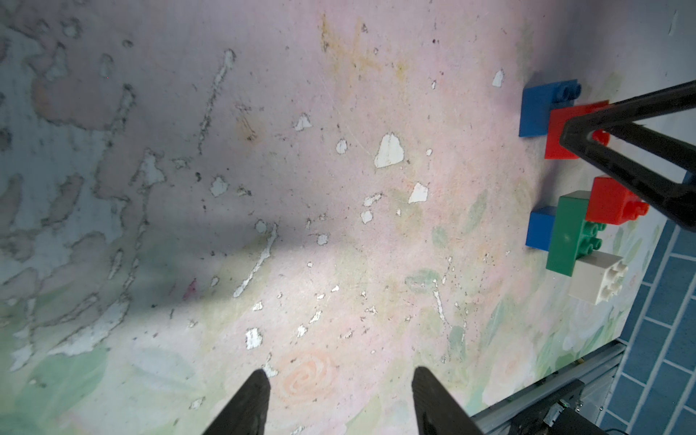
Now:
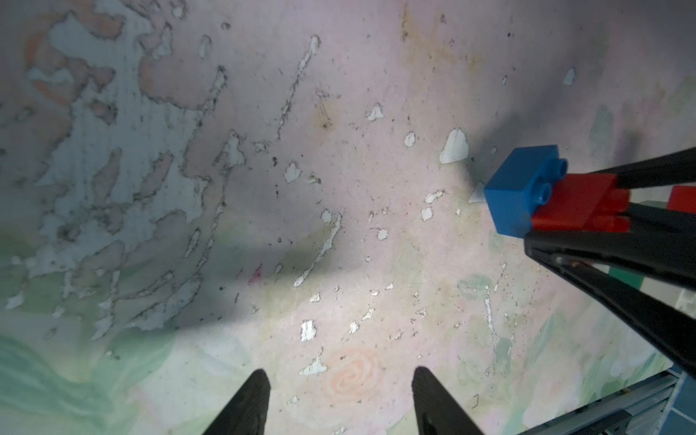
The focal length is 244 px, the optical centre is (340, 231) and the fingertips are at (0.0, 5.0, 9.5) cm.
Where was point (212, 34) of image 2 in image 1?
[113, 52]
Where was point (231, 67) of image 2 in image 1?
[138, 85]
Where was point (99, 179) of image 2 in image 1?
[1, 207]
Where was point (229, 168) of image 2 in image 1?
[148, 187]
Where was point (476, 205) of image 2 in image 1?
[416, 204]
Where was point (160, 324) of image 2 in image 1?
[88, 348]
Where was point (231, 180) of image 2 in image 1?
[151, 198]
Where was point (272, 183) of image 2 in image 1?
[198, 198]
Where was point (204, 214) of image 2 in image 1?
[125, 234]
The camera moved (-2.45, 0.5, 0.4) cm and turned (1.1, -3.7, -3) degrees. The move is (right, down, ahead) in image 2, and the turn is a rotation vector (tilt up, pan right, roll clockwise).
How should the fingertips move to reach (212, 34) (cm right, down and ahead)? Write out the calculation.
Match in image 1: (113, 52)
Lens distortion: small
With the camera's turn undone = (113, 52) rotated by (-1.1, 3.7, 3) degrees = (152, 58)
Disparity in x = 152 - 212 = -60 px
Pixels from centre = 152 - 340 = -188 px
Depth = (focal length · move right - pixels from centre · move ahead) / disparity = (244 · (-2.45) - (-188) · 0.4) / (-60) = (-597.8 - (-75.2)) / (-60) = -522.6 / (-60) = 8.7 cm
Right of the camera ≈ -4.5 cm
Down from the camera ≈ -6.6 cm
Offset = (right, down, depth) - fingertips = (-4.5, -6.6, 8.7) - (0.0, 5.0, 9.5) = (-4.5, -11.6, -0.8) cm
If I closed now, would that point be between the fingertips? no
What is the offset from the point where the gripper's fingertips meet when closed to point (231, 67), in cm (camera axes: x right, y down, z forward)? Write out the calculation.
Match in image 1: (138, 85)
Lens distortion: small
With the camera's turn undone = (138, 85) rotated by (-1.1, 3.7, 3) degrees = (172, 89)
Disparity in x = 172 - 231 = -59 px
Pixels from centre = 172 - 340 = -168 px
Depth = (focal length · move right - pixels from centre · move ahead) / disparity = (244 · (-2.45) - (-168) · 0.4) / (-59) = (-597.8 - (-67.2)) / (-59) = -530.6 / (-59) = 9.0 cm
Right of the camera ≈ -4.0 cm
Down from the camera ≈ -5.7 cm
Offset = (right, down, depth) - fingertips = (-4.0, -5.7, 9.0) - (0.0, 5.0, 9.5) = (-4.0, -10.7, -0.5) cm
If I closed now, would that point be between the fingertips? no
